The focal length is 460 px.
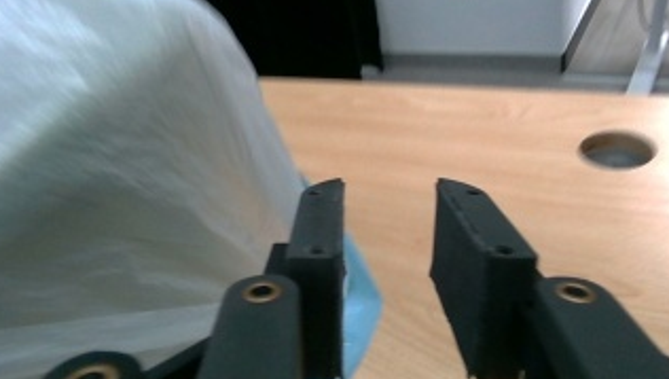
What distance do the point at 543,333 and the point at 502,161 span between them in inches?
12.08

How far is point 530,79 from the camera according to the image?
5.420ft

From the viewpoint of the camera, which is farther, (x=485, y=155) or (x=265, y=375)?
(x=485, y=155)

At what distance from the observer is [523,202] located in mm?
313

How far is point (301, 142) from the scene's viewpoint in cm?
45.4

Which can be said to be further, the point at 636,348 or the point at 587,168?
the point at 587,168

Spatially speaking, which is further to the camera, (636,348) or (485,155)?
(485,155)

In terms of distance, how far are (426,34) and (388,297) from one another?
1733 millimetres

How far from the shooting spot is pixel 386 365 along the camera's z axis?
0.24m

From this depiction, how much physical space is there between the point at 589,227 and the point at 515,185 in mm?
62

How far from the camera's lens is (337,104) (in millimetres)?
499

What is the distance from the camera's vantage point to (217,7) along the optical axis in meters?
1.54

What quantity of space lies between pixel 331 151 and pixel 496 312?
35.9cm

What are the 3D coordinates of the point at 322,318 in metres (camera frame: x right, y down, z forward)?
(-0.002, 0.021, 0.074)

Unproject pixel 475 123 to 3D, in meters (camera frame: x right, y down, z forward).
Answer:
(0.125, -0.058, 0.405)

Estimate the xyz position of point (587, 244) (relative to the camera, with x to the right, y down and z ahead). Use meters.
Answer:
(0.153, 0.033, 0.272)

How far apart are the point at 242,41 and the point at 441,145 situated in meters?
1.35

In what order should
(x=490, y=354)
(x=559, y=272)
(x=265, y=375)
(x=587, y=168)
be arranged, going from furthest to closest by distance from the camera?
(x=587, y=168) > (x=559, y=272) > (x=490, y=354) > (x=265, y=375)

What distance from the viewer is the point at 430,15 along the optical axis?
177.6cm

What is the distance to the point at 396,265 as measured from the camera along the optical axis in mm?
297

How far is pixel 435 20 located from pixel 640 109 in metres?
1.54

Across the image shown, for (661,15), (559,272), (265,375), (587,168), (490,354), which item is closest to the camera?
(265,375)

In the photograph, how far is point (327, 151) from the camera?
430 mm
